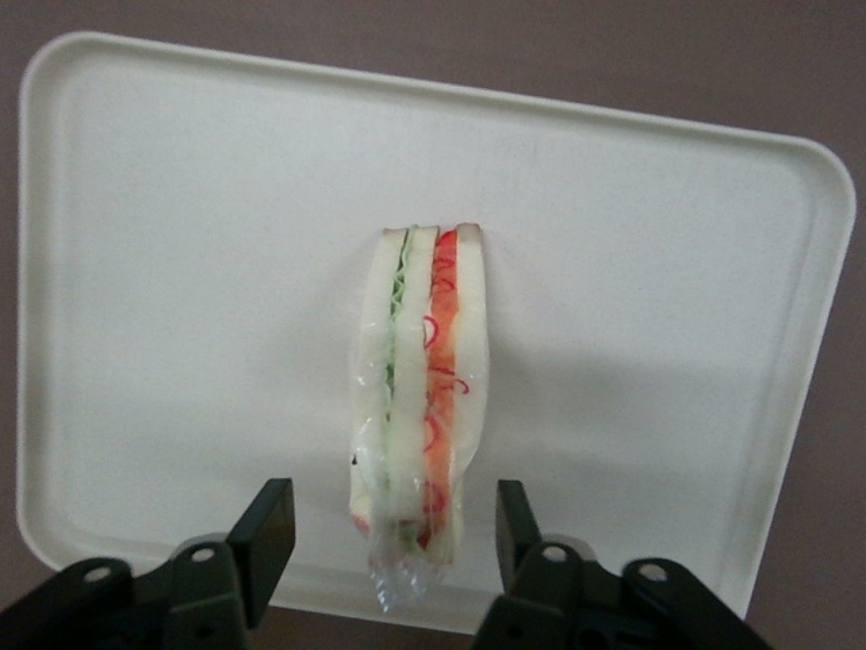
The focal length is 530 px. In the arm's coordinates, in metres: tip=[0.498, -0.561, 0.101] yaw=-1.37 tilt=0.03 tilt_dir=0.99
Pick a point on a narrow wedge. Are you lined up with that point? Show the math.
Narrow wedge: at (417, 408)
Going straight down, the gripper lands at: (403, 468)
Offset right in the image ≈ 0.005 m
Offset up in the image ≈ 0.020 m
Image right, in the arm's axes = (cos(yaw), sin(yaw)) = (cos(-1.37), sin(-1.37)) = (0.199, -0.980)
Image up, in the arm's axes = (-sin(yaw), cos(yaw)) = (0.980, 0.199)
Move = offset right * image right + offset up * image up = 0.005 * (0.199, -0.980) + 0.020 * (0.980, 0.199) = (0.021, -0.001) m
New position = tip + move = (0.498, -0.561) + (0.021, -0.001) = (0.519, -0.562) m
Distance to move = sqrt(0.021^2 + (-0.001)^2) = 0.021 m
Lined up (within 0.02 m)? 0.021 >= 0.02, so no
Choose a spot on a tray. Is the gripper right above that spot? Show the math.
Tray: at (164, 271)
Going straight down, the gripper lands at: (403, 468)
Offset right in the image ≈ -0.121 m
Offset up in the image ≈ 0.068 m
Image right, in the arm's axes = (cos(yaw), sin(yaw)) = (cos(-1.37), sin(-1.37)) = (0.199, -0.980)
Image up, in the arm's axes = (-sin(yaw), cos(yaw)) = (0.980, 0.199)
Move = offset right * image right + offset up * image up = -0.121 * (0.199, -0.980) + 0.068 * (0.980, 0.199) = (0.043, 0.132) m
New position = tip + move = (0.498, -0.561) + (0.043, 0.132) = (0.541, -0.429) m
Distance to move = sqrt(0.043^2 + 0.132^2) = 0.139 m
Lined up (within 0.02 m)? 0.139 >= 0.02, so no
